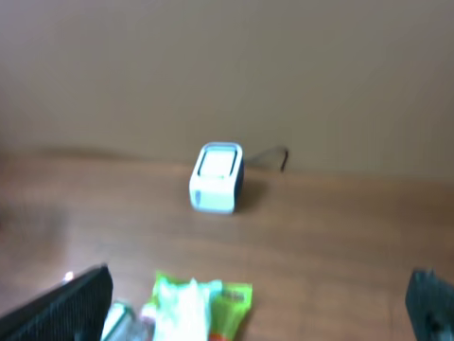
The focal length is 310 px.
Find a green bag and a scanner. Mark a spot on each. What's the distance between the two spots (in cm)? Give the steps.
Green bag: at (230, 305), depth ≈ 40.1 cm
Scanner: at (217, 177), depth ≈ 58.4 cm
Gap across the image ≈ 16.8 cm
Depth gap = 58.4 - 40.1 = 18.3 cm
Straight-line distance = sqrt(gap across the image^2 + depth gap^2) = sqrt(16.8^2 + 18.3^2) = 24.8 cm
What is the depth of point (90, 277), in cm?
8.3
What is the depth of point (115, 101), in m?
0.718
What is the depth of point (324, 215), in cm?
57.0
